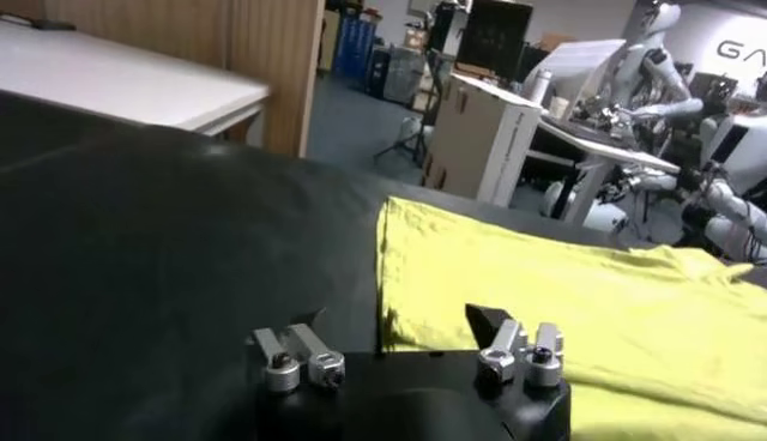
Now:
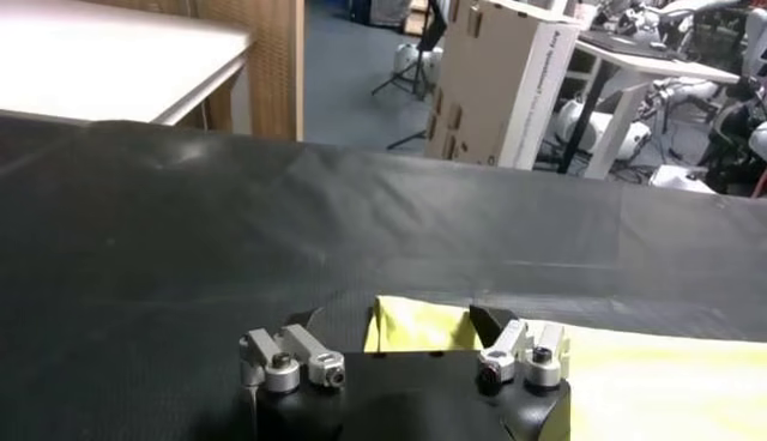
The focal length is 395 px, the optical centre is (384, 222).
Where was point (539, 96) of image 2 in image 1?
[507, 163]
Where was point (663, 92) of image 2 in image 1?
[631, 180]
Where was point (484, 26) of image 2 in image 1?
[468, 105]
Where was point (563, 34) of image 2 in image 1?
[527, 115]
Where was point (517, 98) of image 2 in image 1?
[487, 164]
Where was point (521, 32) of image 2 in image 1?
[494, 111]
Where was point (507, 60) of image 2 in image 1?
[482, 132]
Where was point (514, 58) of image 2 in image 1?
[488, 131]
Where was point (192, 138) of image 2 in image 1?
[216, 143]
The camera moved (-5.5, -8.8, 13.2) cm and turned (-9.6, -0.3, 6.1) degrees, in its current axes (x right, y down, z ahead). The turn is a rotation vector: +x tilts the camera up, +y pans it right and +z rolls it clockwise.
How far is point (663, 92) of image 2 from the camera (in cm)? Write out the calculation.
Same point in image 1: (631, 180)
Lens distortion: small
Corrected for the turn = (631, 180) rotated by (9.6, 0.3, -6.1) degrees = (634, 83)
Disparity in x = 634 - 663 = -29 px
Pixels from centre = 634 - 384 = 250 px
Depth = (focal length × move right - pixels from centre × move ahead) / disparity = (395 × (-5.5) - 250 × 13.2) / (-29) = (-2172.5 - 3300) / (-29) = -5472.5 / (-29) = 188.7 cm
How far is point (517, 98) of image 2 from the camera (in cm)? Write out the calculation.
Same point in image 1: (487, 164)
Lens distortion: small
Corrected for the turn = (487, 164) rotated by (9.6, 0.3, -6.1) degrees = (483, 83)
Disparity in x = 483 - 517 = -34 px
Pixels from centre = 483 - 384 = 99 px
Depth = (focal length × move right - pixels from centre × move ahead) / disparity = (395 × (-5.5) - 99 × 13.2) / (-34) = (-2172.5 - 1306.8) / (-34) = -3479.3 / (-34) = 102.3 cm
